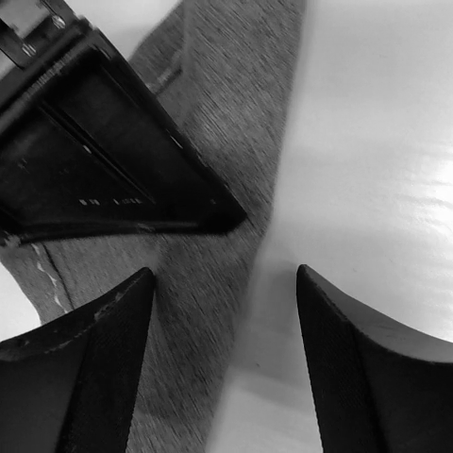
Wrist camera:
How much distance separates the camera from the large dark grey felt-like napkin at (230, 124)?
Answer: 6.4 inches
